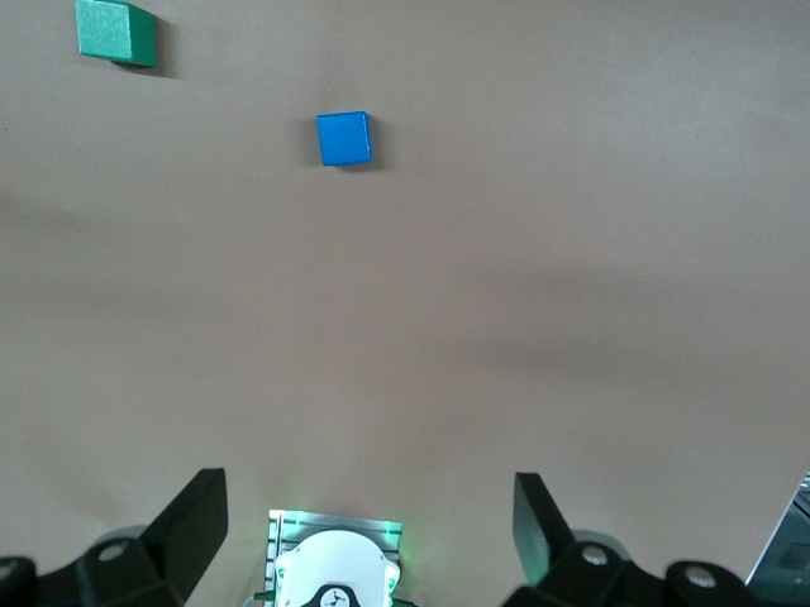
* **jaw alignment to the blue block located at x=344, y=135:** 5.0 centimeters to the left and 19.2 centimeters up
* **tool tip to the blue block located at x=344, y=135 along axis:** 35.5 centimeters
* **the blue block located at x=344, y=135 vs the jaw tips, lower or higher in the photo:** higher
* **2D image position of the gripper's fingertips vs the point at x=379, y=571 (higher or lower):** higher
